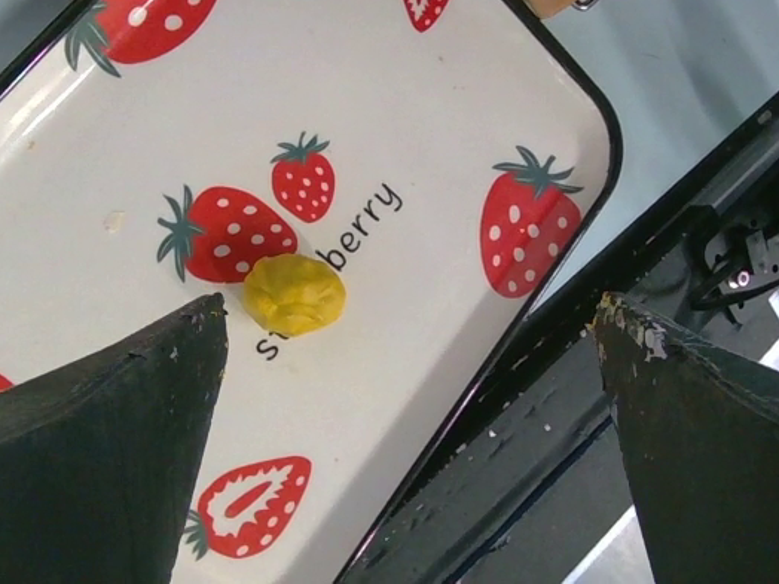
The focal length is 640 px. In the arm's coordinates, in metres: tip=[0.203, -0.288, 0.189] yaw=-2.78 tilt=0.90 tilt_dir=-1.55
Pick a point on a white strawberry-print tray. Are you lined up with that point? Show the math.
White strawberry-print tray: pixel (299, 49)
Where the gripper would land if lowered straight down: (275, 257)
Offset right in the picture ~ 0.017 m
Offset up in the picture ~ 0.102 m
Picture right, in the arm's axes = (cos(yaw), sin(yaw)) = (cos(-2.78), sin(-2.78)) = (-0.935, -0.354)
Picture up, in the arm's axes = (-sin(yaw), cos(yaw)) = (0.354, -0.935)
Move = offset right * picture right + offset up * picture up = 0.017 * (-0.935, -0.354) + 0.102 * (0.354, -0.935) = (0.020, -0.101) m
Goal = tip + move = (0.203, -0.288) + (0.020, -0.101) = (0.223, -0.389) m
Distance to move = sqrt(0.020**2 + (-0.101)**2) = 0.103 m
Lined up (within 0.02 m)? 0.103 >= 0.02, so no
